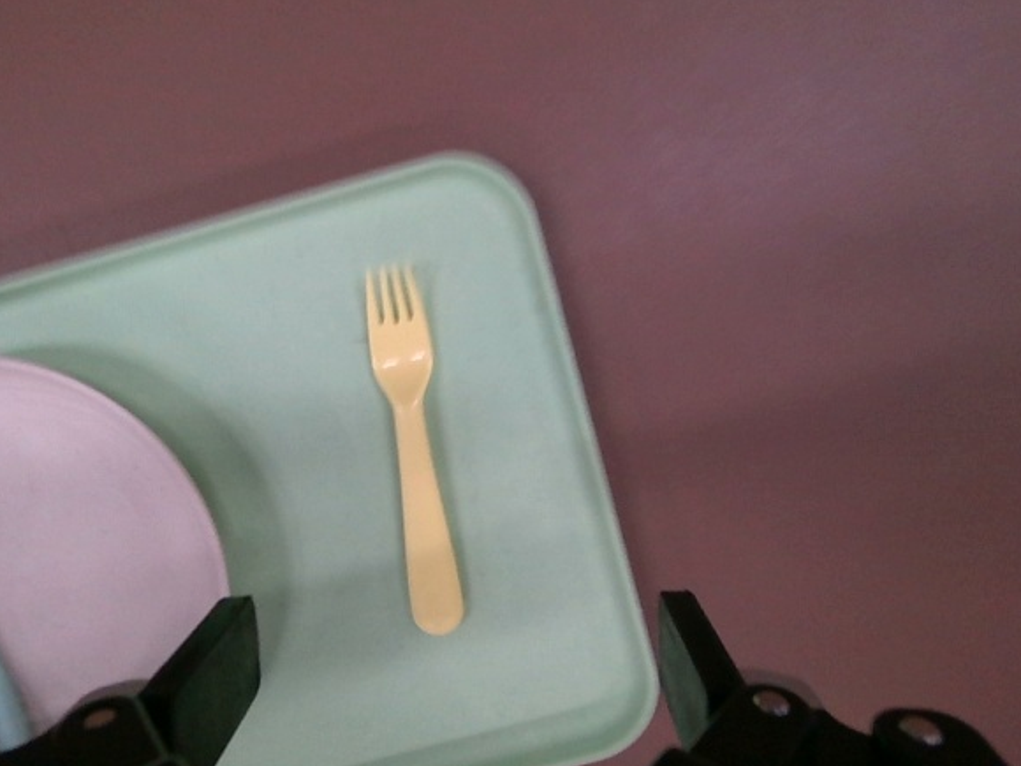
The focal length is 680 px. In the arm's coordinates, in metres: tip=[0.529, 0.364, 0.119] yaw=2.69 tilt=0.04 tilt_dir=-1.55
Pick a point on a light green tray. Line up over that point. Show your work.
Light green tray: pixel (220, 328)
Going straight down, the gripper lands at: (481, 480)
Error right in the picture ≈ -0.106 m
Error up in the picture ≈ 0.064 m
Picture right, in the arm's axes = (cos(yaw), sin(yaw)) = (cos(2.69), sin(2.69)) = (-0.900, 0.436)
Picture up, in the arm's axes = (-sin(yaw), cos(yaw)) = (-0.436, -0.900)
Move = error right × picture right + error up × picture up = -0.106 × (-0.900, 0.436) + 0.064 × (-0.436, -0.900) = (0.067, -0.104) m
Goal = tip + move = (0.529, 0.364) + (0.067, -0.104) = (0.596, 0.260) m
Length of the move = √(0.067² + (-0.104)²) = 0.124 m
Lined up already (within 0.02 m)? 0.124 ≥ 0.02, so no
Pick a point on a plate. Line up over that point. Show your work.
Plate: pixel (83, 550)
Going straight down, the gripper lands at: (481, 480)
Error right in the picture ≈ -0.168 m
Error up in the picture ≈ -0.028 m
Picture right, in the arm's axes = (cos(yaw), sin(yaw)) = (cos(2.69), sin(2.69)) = (-0.900, 0.436)
Picture up, in the arm's axes = (-sin(yaw), cos(yaw)) = (-0.436, -0.900)
Move = error right × picture right + error up × picture up = -0.168 × (-0.900, 0.436) + (-0.028) × (-0.436, -0.900) = (0.163, -0.048) m
Goal = tip + move = (0.529, 0.364) + (0.163, -0.048) = (0.692, 0.316) m
Length of the move = √(0.163² + (-0.048)²) = 0.170 m
Lined up already (within 0.02 m)? 0.170 ≥ 0.02, so no
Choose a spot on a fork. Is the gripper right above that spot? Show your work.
Fork: pixel (396, 321)
Going straight down, the gripper lands at: (481, 480)
Error right in the picture ≈ -0.033 m
Error up in the picture ≈ 0.066 m
Picture right, in the arm's axes = (cos(yaw), sin(yaw)) = (cos(2.69), sin(2.69)) = (-0.900, 0.436)
Picture up, in the arm's axes = (-sin(yaw), cos(yaw)) = (-0.436, -0.900)
Move = error right × picture right + error up × picture up = -0.033 × (-0.900, 0.436) + 0.066 × (-0.436, -0.900) = (0.001, -0.074) m
Goal = tip + move = (0.529, 0.364) + (0.001, -0.074) = (0.530, 0.290) m
Length of the move = √(0.001² + (-0.074)²) = 0.074 m
Lined up (within 0.02 m)? 0.074 ≥ 0.02, so no
